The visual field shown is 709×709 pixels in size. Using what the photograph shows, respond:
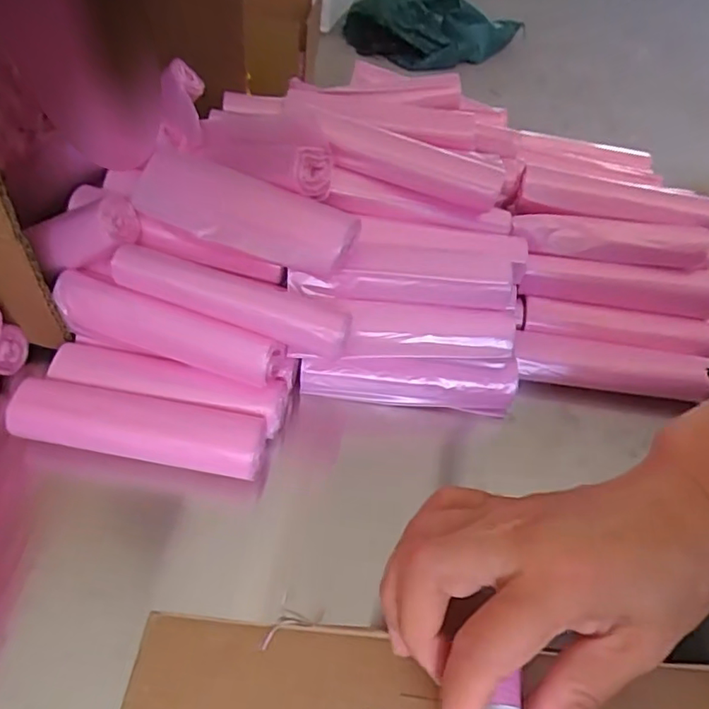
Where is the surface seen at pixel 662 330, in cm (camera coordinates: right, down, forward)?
(19.1, -1.5, 35.0)

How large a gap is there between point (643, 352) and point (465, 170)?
0.508ft

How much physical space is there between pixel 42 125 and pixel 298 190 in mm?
292

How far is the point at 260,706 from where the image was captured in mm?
212

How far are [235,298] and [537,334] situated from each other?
0.607 ft

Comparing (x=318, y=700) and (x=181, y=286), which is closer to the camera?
(x=318, y=700)

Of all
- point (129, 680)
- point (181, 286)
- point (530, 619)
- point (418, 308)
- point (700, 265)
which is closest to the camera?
point (530, 619)

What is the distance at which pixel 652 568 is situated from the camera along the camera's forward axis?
0.617 feet

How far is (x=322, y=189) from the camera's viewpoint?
311 millimetres

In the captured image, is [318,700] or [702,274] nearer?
[318,700]

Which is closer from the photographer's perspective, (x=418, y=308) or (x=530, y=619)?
(x=530, y=619)

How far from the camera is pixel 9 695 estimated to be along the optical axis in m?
0.21

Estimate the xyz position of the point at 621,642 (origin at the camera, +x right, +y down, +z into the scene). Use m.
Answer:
(0.091, 0.098, 0.193)

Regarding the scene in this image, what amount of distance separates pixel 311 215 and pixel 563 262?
0.16 metres

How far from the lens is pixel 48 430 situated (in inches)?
10.69

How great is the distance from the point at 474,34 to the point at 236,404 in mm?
2382

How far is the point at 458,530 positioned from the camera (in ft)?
0.69

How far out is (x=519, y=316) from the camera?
35.7 centimetres

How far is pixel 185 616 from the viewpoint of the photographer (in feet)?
0.76

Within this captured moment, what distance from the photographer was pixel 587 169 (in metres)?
0.45

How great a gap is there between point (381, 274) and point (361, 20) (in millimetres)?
2239

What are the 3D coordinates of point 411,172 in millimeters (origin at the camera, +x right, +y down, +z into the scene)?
(33, -105, 325)

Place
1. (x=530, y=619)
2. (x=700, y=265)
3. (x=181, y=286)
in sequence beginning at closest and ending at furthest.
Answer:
(x=530, y=619) < (x=181, y=286) < (x=700, y=265)
